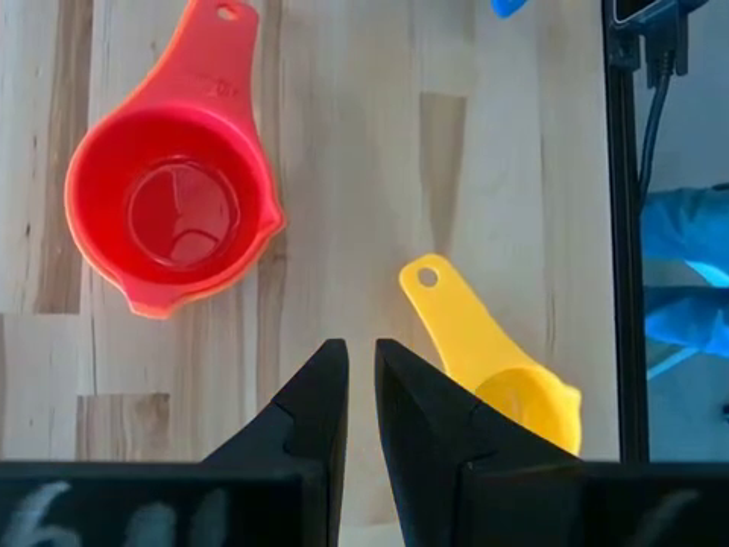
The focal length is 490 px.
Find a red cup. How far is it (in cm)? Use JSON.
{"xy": [173, 205], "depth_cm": 24.4}
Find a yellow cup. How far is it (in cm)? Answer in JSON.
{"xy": [492, 373], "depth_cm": 24.6}
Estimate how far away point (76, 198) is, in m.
0.193
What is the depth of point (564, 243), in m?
0.307
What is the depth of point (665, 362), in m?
1.194
